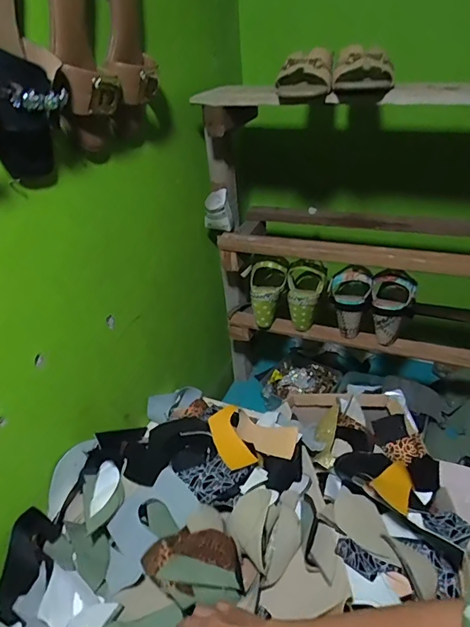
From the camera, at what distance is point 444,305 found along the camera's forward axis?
3.385 feet

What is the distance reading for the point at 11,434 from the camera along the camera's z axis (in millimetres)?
591

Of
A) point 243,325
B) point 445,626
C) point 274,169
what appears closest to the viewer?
point 445,626

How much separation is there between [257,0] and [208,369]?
2.812 feet

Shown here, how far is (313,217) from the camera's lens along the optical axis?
102.3 centimetres

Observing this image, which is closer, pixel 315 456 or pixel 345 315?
pixel 315 456

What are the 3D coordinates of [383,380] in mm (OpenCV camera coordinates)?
(365, 164, 1085)

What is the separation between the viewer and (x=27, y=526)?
64.1 centimetres

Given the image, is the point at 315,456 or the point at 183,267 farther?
the point at 183,267

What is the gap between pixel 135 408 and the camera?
86.2 centimetres

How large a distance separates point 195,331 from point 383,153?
2.089 ft

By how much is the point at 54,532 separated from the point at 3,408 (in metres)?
0.22

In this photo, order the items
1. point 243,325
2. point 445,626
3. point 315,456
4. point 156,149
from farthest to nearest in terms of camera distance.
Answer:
point 243,325, point 156,149, point 315,456, point 445,626

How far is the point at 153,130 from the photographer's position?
78.1 centimetres

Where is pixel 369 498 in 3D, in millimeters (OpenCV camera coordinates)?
(190, 261, 624)

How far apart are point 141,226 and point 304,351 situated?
2.208 feet

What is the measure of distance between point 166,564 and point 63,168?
1.801ft

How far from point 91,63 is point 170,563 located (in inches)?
26.33

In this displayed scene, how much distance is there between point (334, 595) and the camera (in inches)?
21.71

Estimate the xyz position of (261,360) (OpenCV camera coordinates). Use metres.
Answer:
(0.076, 0.135, 1.278)

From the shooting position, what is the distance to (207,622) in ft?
1.76

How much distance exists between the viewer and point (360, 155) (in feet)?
3.73
